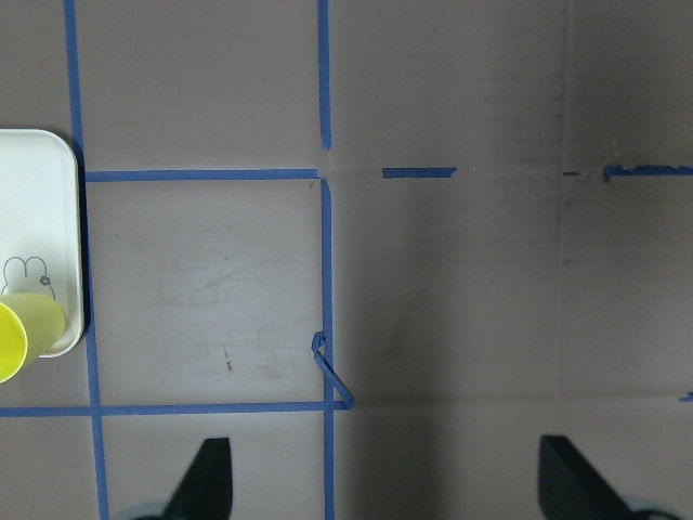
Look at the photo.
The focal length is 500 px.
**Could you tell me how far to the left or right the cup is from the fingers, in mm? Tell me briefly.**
Best guess: 290 millimeters to the left.

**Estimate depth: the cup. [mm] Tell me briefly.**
It's roughly 438 millimeters from the lens.

